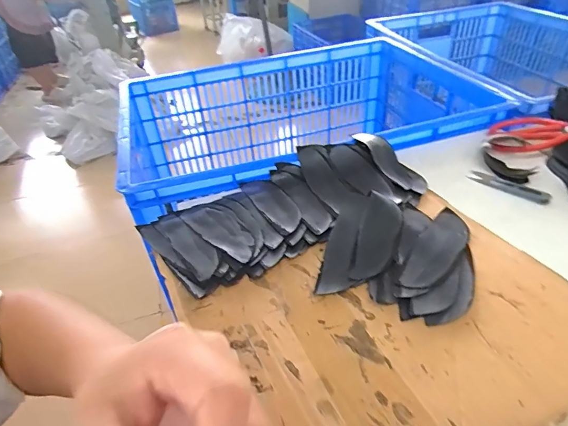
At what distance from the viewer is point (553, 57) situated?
44.95 inches

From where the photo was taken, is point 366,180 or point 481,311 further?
point 366,180

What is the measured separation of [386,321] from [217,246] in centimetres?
20.6

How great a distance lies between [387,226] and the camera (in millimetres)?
456

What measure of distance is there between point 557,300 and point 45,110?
2.799 meters

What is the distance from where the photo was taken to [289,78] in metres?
0.996

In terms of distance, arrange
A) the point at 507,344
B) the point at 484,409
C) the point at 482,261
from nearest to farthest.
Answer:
the point at 484,409 < the point at 507,344 < the point at 482,261

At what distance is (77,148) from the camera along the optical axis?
2319mm

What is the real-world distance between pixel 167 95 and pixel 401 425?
0.848 m

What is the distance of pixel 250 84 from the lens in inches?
38.70

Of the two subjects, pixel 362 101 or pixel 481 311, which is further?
pixel 362 101

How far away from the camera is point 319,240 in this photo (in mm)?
458

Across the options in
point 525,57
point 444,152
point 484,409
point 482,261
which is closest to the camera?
point 484,409

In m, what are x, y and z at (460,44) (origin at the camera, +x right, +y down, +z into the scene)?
(0.582, -0.556, 1.288)

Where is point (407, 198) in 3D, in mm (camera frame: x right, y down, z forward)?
(160, -19, 504)

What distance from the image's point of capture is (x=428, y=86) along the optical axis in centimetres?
90.2

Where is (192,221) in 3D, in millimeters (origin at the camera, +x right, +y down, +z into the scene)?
(-117, 11, 497)

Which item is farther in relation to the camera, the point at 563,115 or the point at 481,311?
the point at 563,115

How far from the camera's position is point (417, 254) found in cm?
42.7

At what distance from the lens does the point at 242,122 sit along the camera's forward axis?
1.027m

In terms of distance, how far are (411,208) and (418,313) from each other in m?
0.159

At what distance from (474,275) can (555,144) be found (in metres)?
0.295

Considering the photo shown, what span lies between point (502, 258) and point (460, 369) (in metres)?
0.154
